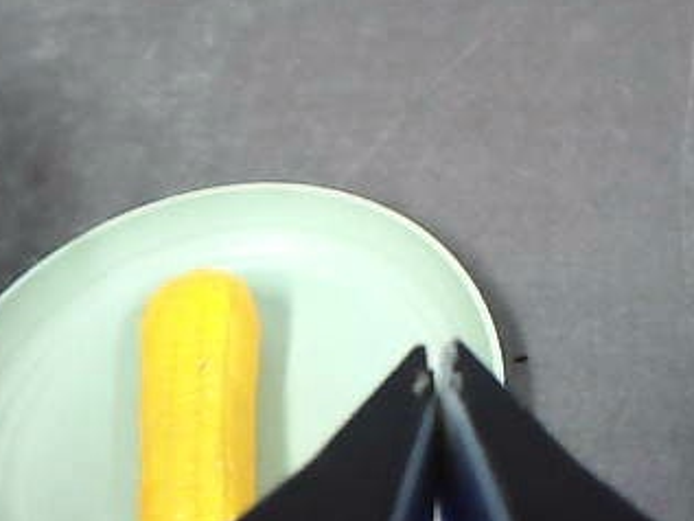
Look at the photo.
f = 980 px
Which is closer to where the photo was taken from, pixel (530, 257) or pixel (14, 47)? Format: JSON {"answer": "pixel (530, 257)"}
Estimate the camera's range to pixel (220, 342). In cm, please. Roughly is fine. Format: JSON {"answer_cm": 34}
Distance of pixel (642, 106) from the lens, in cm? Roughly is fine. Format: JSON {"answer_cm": 44}
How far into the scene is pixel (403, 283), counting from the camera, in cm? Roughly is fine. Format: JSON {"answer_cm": 38}
